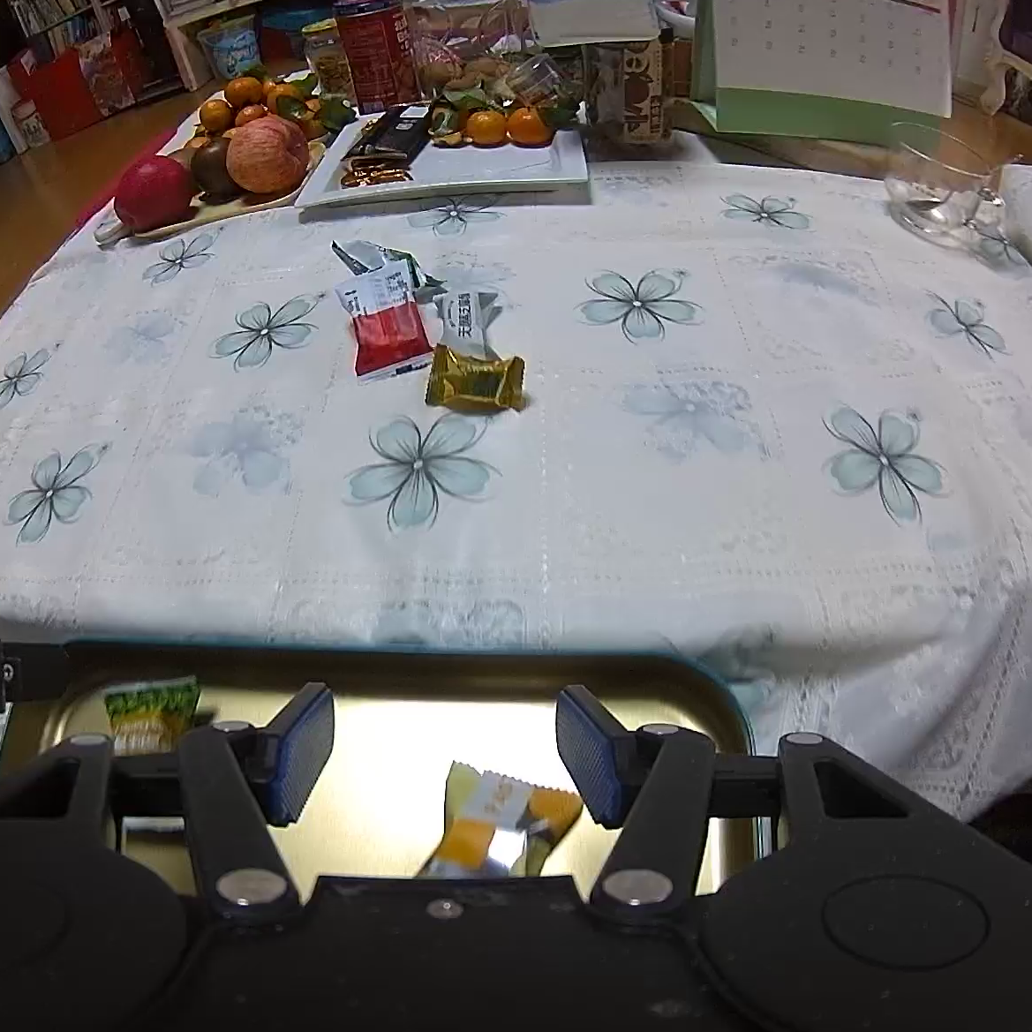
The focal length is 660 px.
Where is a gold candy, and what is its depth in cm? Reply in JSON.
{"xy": [463, 381], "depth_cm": 33.9}
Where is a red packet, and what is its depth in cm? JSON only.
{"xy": [389, 334], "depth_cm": 37.3}
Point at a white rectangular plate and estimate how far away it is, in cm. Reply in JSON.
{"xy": [566, 166], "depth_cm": 46.9}
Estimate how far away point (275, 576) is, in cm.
30.9
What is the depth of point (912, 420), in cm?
30.4
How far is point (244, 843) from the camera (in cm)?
6.3
